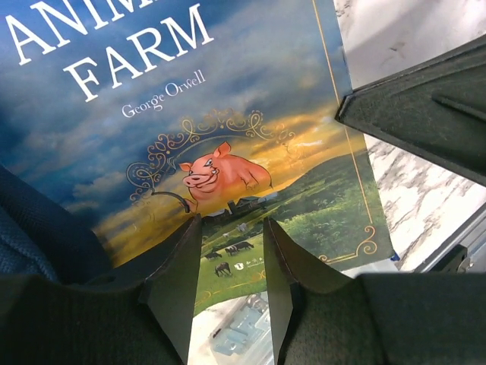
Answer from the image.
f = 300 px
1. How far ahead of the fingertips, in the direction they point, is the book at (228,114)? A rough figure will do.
4 centimetres forward.
